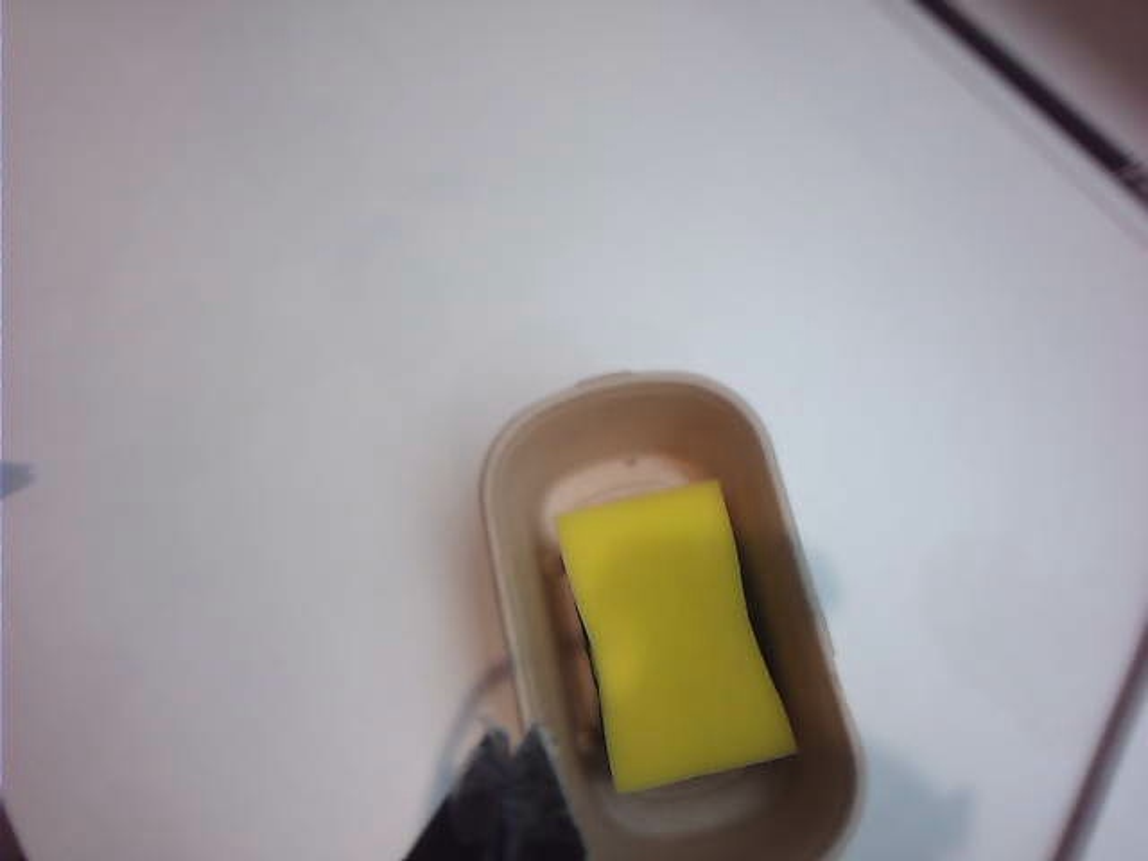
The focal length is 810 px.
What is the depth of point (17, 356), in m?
0.410
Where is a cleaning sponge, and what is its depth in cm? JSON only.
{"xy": [691, 704], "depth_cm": 29.8}
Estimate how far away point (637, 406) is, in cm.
33.2
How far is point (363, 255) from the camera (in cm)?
41.2
